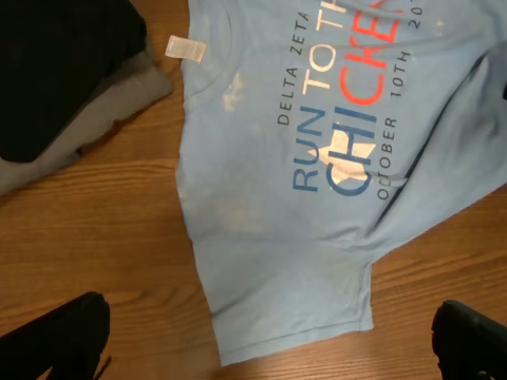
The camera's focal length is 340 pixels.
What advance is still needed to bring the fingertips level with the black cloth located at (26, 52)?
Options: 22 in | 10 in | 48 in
10 in
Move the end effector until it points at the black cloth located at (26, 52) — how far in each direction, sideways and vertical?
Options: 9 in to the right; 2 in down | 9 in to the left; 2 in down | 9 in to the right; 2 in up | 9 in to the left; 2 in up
9 in to the left; 2 in up
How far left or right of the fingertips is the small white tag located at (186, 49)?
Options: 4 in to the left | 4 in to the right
4 in to the left
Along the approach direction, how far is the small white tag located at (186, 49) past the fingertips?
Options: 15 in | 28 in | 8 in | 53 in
15 in
